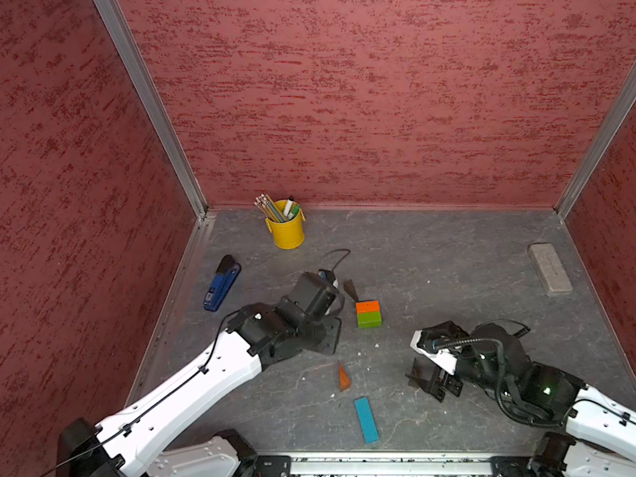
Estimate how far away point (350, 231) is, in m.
1.17
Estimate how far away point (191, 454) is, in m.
0.56
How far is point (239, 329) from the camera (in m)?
0.51
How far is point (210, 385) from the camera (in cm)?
45.8
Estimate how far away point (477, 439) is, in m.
0.81
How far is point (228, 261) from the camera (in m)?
1.04
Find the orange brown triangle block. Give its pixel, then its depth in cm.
(345, 381), 85.1 cm
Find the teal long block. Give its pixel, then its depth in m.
(363, 407), 0.834 m
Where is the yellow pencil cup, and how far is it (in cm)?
(288, 234), 109.9 cm
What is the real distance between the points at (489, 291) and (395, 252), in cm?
28.5
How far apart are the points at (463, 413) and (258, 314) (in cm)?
55.5
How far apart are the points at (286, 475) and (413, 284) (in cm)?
54.6
